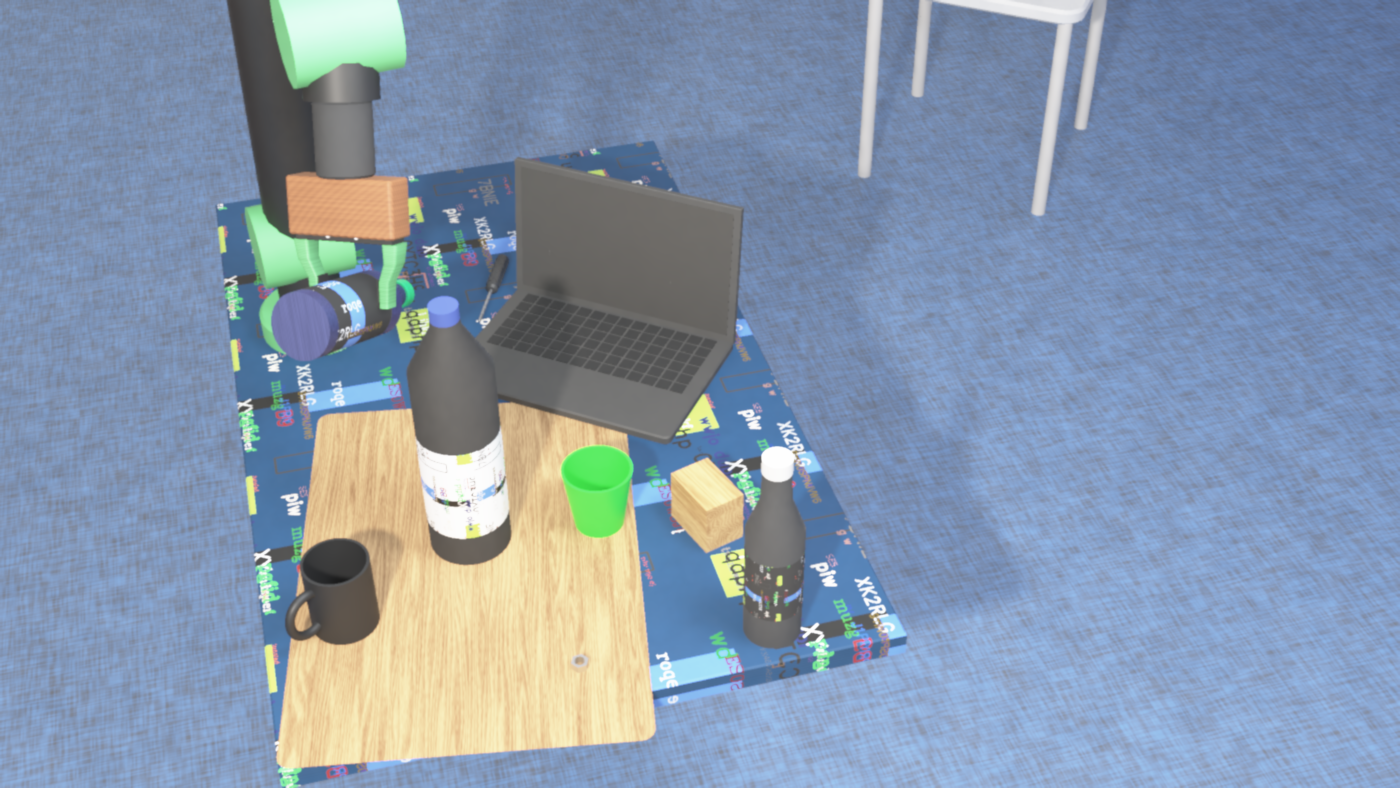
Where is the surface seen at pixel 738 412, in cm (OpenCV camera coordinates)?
(4.6, 2.2, 200.0)

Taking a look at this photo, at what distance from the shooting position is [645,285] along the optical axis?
2.095 m

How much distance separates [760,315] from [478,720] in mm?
1686

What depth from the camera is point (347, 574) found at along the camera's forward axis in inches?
68.63

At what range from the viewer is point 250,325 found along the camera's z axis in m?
2.137

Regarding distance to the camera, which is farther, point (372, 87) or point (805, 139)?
point (805, 139)

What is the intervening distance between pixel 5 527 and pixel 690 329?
53.08 inches

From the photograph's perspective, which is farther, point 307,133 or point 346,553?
point 307,133

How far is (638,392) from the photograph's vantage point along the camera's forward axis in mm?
2011

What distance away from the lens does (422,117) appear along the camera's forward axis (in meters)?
3.812

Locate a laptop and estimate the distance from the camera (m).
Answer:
(615,300), 2.124 m

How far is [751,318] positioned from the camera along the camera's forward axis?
3215mm

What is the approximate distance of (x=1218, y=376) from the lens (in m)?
3.073

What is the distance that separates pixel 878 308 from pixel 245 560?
4.173 feet

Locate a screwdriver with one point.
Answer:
(495, 279)

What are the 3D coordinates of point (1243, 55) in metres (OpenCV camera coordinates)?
(1.299, -0.809, 4.030)

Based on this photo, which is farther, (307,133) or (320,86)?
(307,133)

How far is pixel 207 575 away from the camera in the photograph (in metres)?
2.685

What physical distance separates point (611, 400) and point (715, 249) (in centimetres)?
22.2
